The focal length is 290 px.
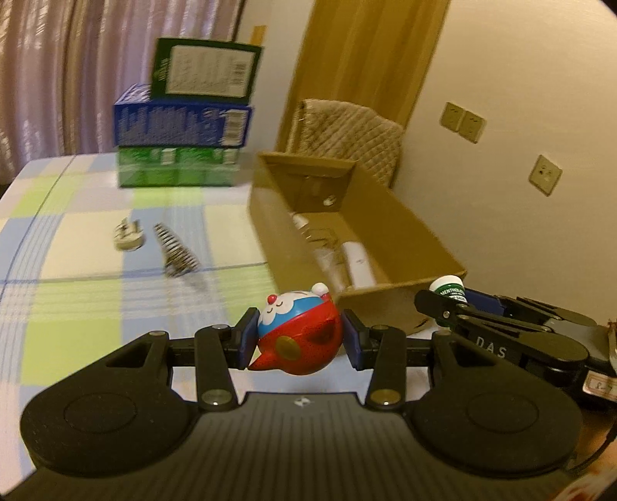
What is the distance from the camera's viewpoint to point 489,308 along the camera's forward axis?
0.643ft

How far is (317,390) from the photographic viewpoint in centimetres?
31.0

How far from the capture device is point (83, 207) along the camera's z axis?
17.26 inches

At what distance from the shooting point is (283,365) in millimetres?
127

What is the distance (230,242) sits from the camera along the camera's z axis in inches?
19.04

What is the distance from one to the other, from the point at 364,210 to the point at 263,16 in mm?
916

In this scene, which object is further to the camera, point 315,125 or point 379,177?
point 379,177

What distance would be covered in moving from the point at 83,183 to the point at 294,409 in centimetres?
67.2

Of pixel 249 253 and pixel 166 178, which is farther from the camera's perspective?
pixel 166 178

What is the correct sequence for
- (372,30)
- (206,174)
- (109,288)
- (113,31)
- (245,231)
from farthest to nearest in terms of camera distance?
1. (113,31)
2. (372,30)
3. (206,174)
4. (245,231)
5. (109,288)

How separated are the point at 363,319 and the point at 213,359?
0.252 m

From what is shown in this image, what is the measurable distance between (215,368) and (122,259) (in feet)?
1.310

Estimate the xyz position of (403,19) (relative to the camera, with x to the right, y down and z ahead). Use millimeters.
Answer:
(329, -735, 681)

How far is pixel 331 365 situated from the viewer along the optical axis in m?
0.341

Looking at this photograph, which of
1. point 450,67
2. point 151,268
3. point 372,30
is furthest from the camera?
point 450,67

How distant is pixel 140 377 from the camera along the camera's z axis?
60mm

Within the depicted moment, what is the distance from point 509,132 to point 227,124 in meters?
0.783

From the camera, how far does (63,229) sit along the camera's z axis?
382 millimetres

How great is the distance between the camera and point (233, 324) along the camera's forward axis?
0.358 m

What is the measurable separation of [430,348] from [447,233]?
0.939m

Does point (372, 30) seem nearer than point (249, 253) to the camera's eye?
No

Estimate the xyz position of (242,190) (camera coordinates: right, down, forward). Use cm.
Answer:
(-13.3, -12.0, 62.3)

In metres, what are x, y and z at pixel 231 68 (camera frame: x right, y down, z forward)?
(-0.132, -0.329, 0.452)
